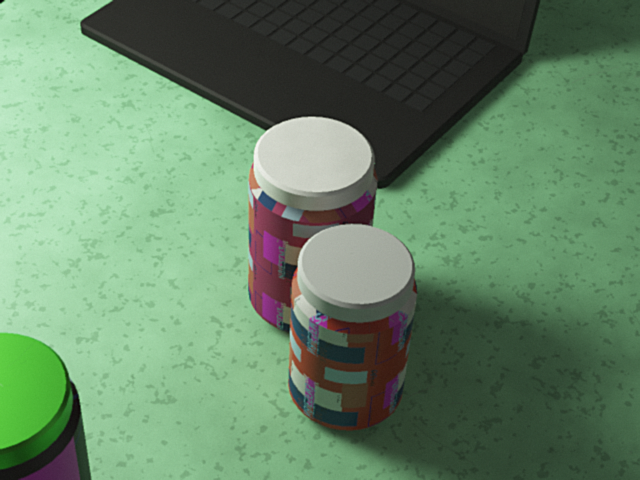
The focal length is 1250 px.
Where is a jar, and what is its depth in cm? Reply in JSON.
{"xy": [351, 326], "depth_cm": 68.9}
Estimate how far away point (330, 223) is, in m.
0.735
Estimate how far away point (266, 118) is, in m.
0.947
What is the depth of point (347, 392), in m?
0.725
